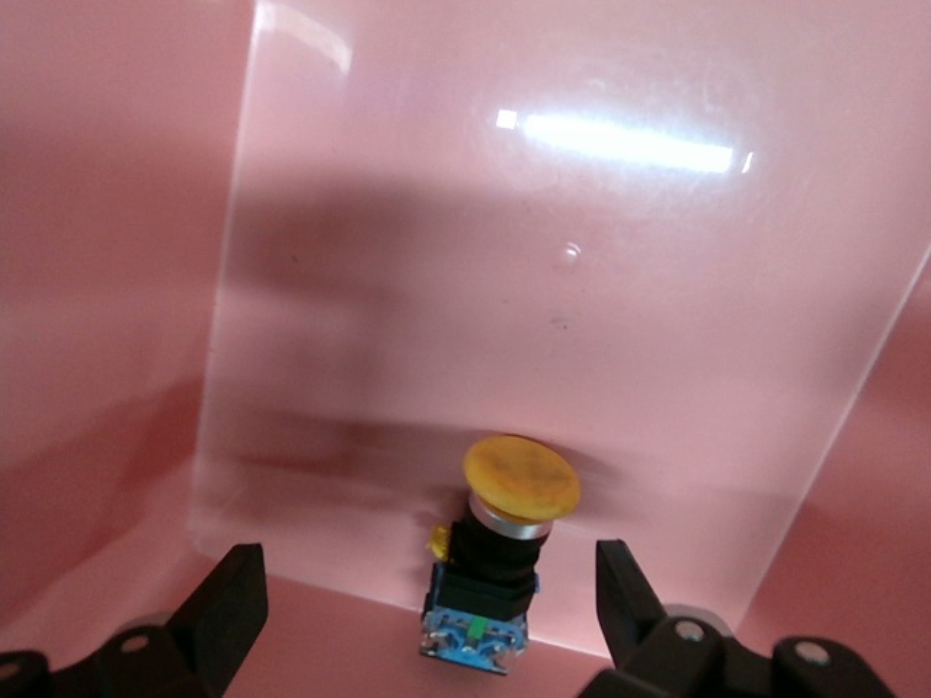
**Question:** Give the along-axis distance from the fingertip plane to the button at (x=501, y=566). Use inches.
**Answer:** 0.6 in

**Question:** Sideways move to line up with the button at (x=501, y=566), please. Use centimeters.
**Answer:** right: 2.1 cm

